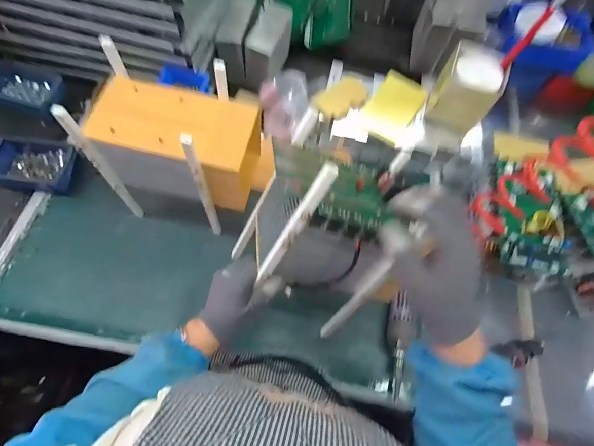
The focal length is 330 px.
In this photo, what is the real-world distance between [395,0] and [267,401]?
3.525 ft

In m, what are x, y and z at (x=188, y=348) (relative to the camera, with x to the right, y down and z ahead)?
(-0.132, 0.153, 0.400)

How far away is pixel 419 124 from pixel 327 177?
48.9 centimetres

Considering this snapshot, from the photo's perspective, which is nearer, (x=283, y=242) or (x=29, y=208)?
(x=283, y=242)

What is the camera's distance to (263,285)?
1.379ft

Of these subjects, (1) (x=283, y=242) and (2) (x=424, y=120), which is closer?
(1) (x=283, y=242)

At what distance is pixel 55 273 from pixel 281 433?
21.57 inches

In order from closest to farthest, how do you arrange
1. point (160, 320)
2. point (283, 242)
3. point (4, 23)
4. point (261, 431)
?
point (261, 431), point (283, 242), point (160, 320), point (4, 23)

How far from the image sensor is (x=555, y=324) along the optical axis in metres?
0.636

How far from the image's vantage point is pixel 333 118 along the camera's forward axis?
0.696m

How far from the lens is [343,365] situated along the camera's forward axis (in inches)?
23.52

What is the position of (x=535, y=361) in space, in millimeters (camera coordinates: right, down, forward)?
(440, 254, 603)

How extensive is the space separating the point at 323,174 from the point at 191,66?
1.653 feet

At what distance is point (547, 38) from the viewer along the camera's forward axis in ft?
2.542

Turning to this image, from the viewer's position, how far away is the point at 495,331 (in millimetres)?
647

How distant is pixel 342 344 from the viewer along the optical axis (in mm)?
610

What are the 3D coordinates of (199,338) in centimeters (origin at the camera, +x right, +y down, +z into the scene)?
(-12.2, 14.5, 41.1)

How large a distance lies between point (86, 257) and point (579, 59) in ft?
3.884

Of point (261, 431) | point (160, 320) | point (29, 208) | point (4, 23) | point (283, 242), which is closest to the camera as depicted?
point (261, 431)

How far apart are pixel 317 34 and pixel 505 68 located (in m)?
0.496

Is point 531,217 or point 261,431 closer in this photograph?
point 261,431

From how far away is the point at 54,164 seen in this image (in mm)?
666

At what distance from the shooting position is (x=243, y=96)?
0.789 m
